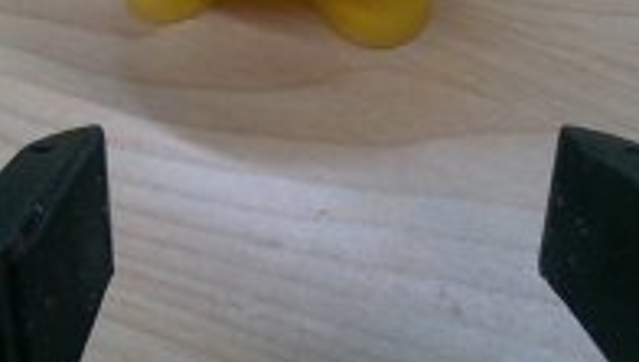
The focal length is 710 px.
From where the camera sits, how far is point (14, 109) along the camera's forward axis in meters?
0.18

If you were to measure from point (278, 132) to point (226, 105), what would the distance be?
1.6cm

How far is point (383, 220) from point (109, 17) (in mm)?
100

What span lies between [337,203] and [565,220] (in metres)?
0.07

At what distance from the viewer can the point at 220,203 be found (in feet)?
0.55

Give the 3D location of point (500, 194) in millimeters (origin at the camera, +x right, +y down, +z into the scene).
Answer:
(40, 3, 163)

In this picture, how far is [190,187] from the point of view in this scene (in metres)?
0.17

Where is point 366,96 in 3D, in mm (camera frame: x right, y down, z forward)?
(11, -21, 179)

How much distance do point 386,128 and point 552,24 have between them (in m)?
0.05

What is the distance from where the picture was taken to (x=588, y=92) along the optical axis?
176 mm

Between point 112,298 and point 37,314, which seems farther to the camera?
point 112,298

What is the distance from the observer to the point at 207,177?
170 mm

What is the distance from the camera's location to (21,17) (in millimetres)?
203

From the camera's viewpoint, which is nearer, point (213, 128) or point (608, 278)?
point (608, 278)

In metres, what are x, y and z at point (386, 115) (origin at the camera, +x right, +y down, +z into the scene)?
(0.016, -0.016, 0.176)

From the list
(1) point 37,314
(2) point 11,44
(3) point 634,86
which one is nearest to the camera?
(1) point 37,314

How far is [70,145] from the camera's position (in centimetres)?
9.2

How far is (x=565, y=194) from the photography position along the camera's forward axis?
0.341ft

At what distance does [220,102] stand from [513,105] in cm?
7.3

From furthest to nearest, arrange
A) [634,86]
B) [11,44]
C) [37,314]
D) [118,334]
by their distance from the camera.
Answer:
[11,44] → [634,86] → [118,334] → [37,314]

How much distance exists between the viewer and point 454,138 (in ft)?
0.56

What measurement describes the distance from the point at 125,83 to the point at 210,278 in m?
0.06

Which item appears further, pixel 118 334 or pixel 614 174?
pixel 118 334
